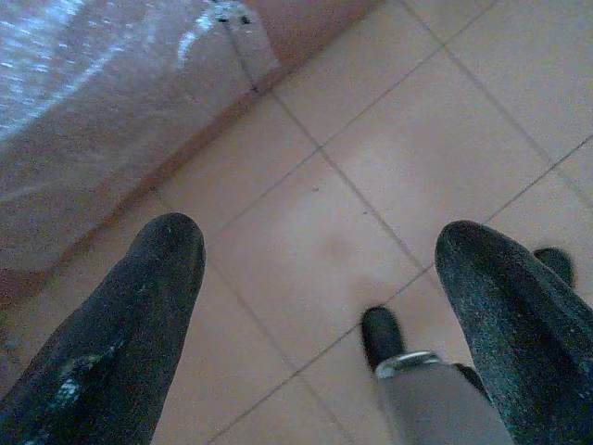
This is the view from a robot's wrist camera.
Operator: How far off is the spot at pixel (247, 243) from whoever took this picture?
Robot: The z-distance from the camera to the spot at pixel (247, 243) is 69.2cm.
Operator: Tell me the distance from the camera to the spot at pixel (186, 93).
Robot: The spot at pixel (186, 93) is at a depth of 49.2cm.
Operator: Which one is less deep in the scene, the spot at pixel (292, 259) or the spot at pixel (217, 14)?
Robot: For the spot at pixel (292, 259) versus the spot at pixel (217, 14), closer to the camera is the spot at pixel (217, 14).
